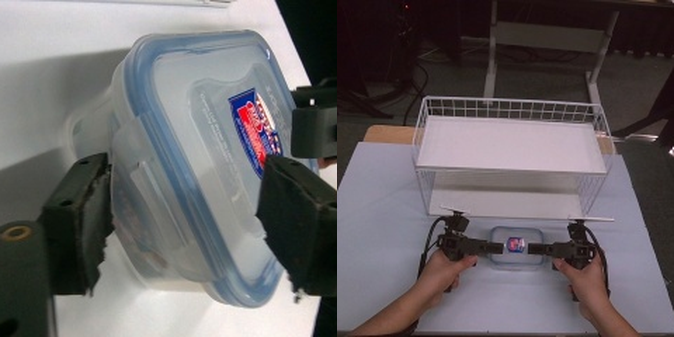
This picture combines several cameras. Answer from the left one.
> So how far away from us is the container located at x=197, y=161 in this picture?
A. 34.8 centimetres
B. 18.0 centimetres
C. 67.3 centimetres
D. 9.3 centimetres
D.
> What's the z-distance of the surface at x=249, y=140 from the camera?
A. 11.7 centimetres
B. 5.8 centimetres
A.
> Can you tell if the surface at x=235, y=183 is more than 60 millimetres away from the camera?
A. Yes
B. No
A.
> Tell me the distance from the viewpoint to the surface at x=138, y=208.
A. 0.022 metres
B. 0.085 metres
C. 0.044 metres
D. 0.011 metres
B.
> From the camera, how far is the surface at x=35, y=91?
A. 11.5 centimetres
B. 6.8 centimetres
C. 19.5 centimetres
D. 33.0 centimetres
A.
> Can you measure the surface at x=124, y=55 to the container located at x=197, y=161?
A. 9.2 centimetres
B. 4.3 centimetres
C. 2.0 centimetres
A.
